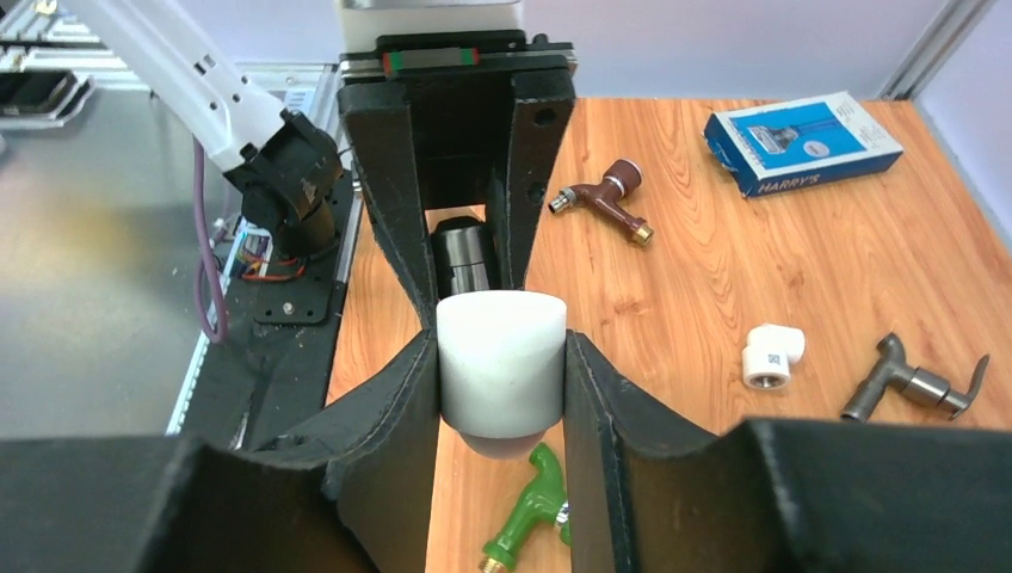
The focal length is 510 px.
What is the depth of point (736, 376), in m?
0.472
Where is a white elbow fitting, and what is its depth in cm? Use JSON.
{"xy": [775, 343], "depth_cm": 45.1}
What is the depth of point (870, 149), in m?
0.586
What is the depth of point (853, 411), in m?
0.436
